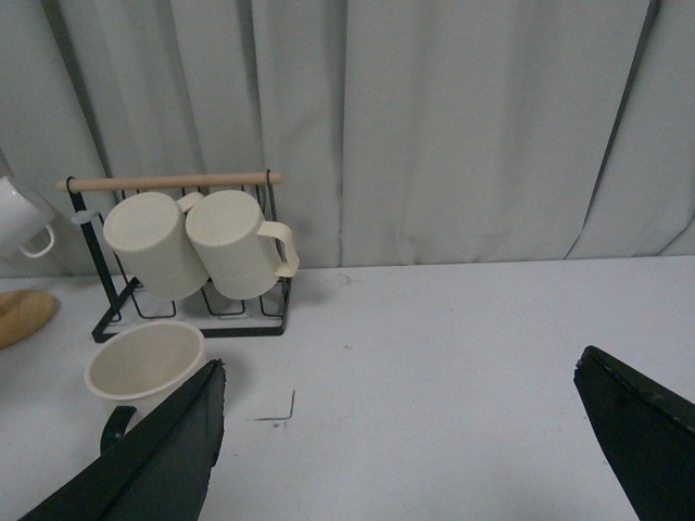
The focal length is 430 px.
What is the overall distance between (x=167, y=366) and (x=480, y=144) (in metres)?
0.430

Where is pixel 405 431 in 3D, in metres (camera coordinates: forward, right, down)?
(0.394, 0.053, 0.151)

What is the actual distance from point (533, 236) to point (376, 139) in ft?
0.896

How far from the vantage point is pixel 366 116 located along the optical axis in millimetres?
497

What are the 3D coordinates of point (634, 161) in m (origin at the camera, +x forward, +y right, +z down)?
(0.537, 0.359, -0.131)

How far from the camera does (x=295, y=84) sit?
1.567 ft

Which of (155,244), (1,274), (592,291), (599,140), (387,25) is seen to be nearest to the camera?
(155,244)

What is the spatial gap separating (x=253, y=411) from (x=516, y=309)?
34.2 cm

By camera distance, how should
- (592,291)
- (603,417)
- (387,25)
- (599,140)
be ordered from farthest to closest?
(592,291) → (599,140) → (387,25) → (603,417)

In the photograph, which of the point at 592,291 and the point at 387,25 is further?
the point at 592,291

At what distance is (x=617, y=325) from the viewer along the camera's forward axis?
519mm

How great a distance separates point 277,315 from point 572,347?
13.56 inches

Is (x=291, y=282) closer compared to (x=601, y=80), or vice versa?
(x=601, y=80)

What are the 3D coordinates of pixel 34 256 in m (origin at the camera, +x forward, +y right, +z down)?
(0.514, -0.377, -0.011)

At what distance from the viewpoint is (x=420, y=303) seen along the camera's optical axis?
1.837 ft

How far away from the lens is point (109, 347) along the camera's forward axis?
0.368 meters

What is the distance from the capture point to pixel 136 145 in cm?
50.8

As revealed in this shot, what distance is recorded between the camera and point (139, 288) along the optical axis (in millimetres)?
582

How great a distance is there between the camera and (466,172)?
0.548 metres

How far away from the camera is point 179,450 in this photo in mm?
78

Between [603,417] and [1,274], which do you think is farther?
[1,274]

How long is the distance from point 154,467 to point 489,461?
1.174 ft

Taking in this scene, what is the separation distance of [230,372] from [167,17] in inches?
14.79
